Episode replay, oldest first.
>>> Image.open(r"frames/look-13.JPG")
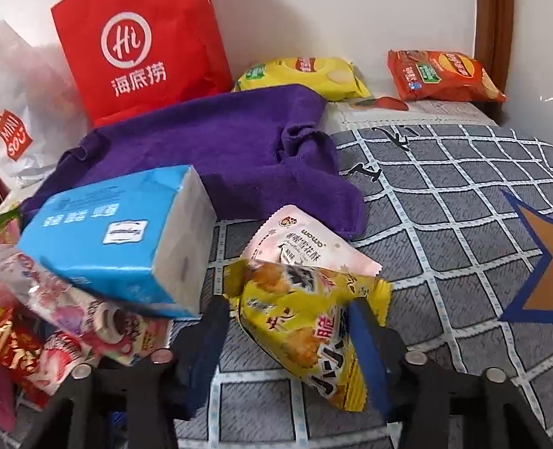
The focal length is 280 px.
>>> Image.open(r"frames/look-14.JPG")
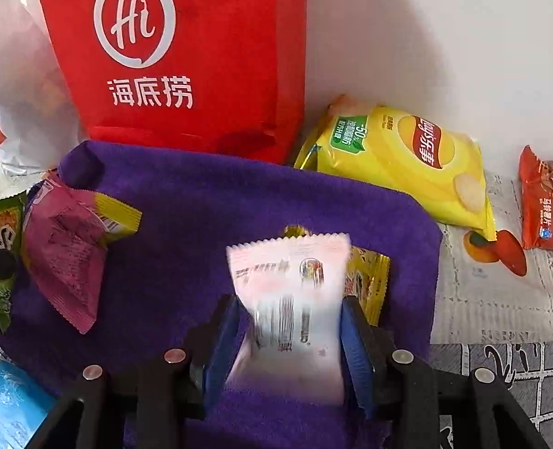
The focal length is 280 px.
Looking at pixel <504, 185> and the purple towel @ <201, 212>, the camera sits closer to the purple towel @ <201, 212>.
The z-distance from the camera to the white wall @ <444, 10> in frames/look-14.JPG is 16.6 centimetres.
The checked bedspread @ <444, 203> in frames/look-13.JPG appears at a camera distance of 18.8 centimetres.
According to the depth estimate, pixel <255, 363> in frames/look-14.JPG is 9.2 centimetres from the camera.
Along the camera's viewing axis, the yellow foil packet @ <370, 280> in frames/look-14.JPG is 17.0 centimetres out.
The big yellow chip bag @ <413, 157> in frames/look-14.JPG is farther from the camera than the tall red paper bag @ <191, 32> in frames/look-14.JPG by 6.5 centimetres.
